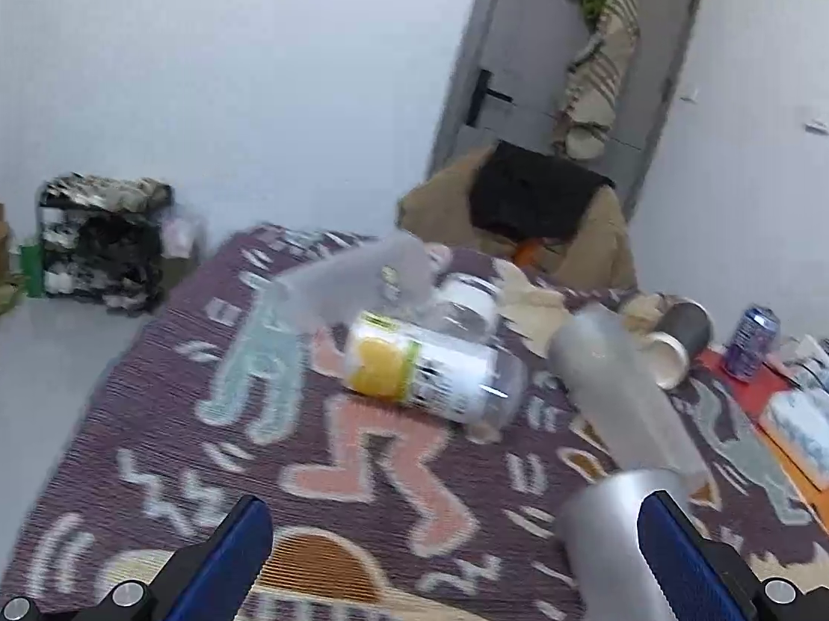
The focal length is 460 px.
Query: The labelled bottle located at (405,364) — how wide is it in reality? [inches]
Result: 2.3 in
